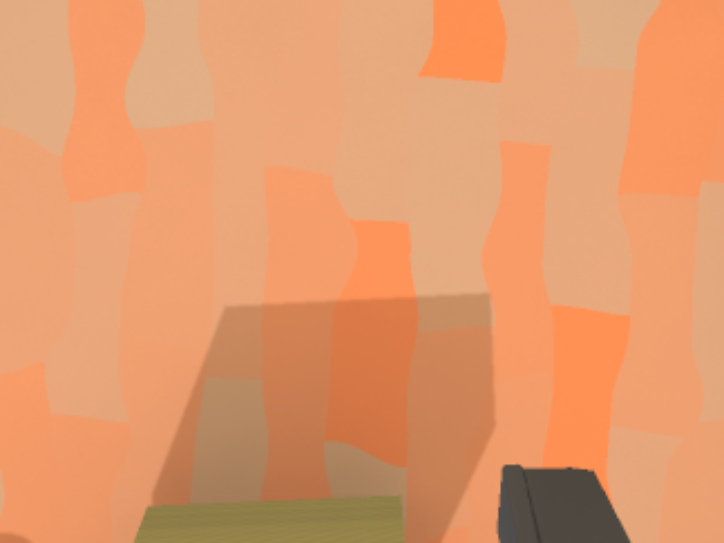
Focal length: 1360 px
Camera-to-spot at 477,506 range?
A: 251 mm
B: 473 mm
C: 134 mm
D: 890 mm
A
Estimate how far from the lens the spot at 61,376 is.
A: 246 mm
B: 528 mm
A
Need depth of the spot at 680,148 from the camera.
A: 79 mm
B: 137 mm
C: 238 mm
C
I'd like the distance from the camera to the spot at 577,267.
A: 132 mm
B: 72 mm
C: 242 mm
C
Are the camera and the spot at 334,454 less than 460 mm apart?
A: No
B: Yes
B
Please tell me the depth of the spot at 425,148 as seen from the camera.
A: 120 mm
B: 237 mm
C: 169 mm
B
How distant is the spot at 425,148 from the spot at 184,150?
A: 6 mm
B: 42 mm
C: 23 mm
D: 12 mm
B
